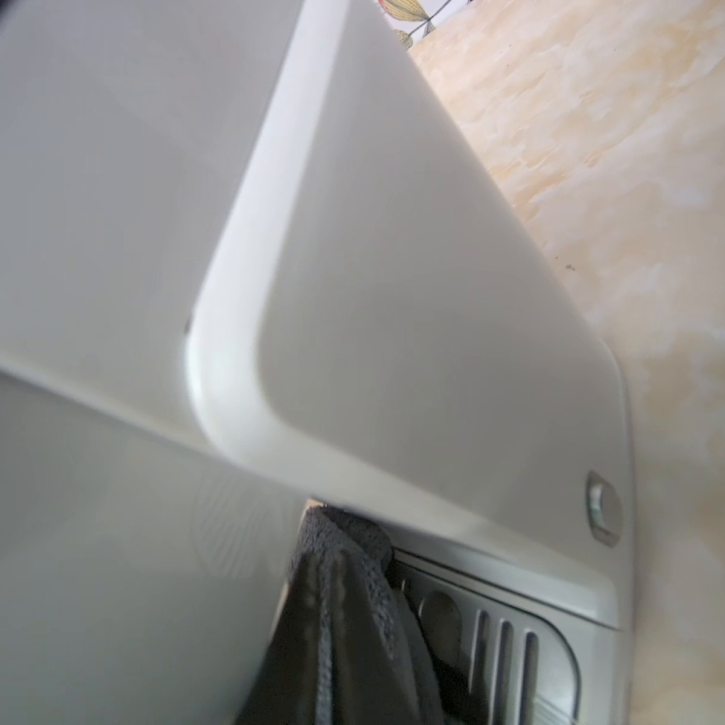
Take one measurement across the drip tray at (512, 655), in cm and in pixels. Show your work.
Physical span ≈ 3.4 cm
Edges: (453, 666), (522, 611)
Span in the image = √((522 − 453)² + (666 − 611)²) = 88 px
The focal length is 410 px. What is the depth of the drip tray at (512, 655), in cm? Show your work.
Depth = focal length × physical span / span in the image = 410 × 3.4 / 88 = 15.8 cm
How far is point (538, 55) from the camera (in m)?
0.298
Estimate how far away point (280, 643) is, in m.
0.066
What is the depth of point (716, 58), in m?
0.209
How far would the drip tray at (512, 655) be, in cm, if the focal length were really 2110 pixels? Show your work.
Depth = focal length × physical span / span in the image = 2110 × 3.4 / 88 = 81.5 cm
